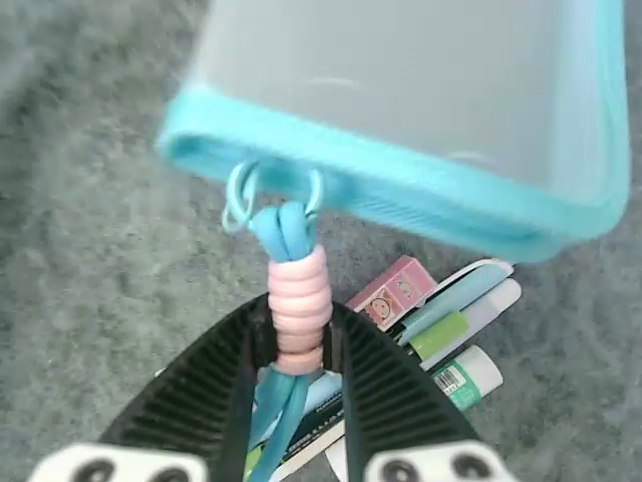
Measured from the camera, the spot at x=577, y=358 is 21.4 centimeters away.
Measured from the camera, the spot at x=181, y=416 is 8.5 centimeters away.
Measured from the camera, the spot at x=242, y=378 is 10.0 centimeters away.
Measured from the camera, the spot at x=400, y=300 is 18.5 centimeters away.
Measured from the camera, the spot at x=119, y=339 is 18.6 centimeters away.
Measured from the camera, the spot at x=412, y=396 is 9.3 centimeters away.
